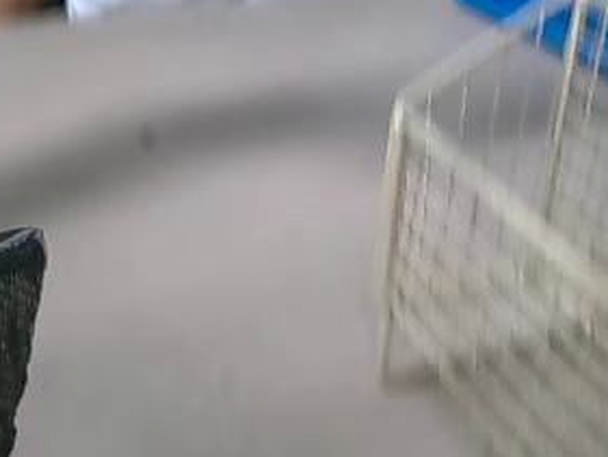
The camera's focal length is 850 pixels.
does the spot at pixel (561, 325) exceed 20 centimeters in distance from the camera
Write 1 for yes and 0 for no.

1

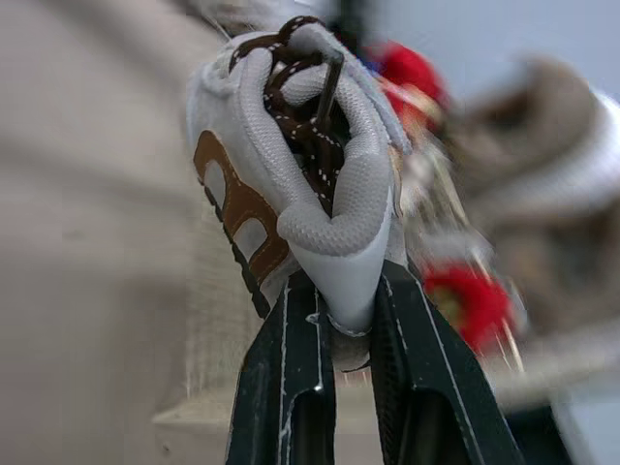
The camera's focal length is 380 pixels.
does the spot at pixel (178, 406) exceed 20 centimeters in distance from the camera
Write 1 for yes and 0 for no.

1

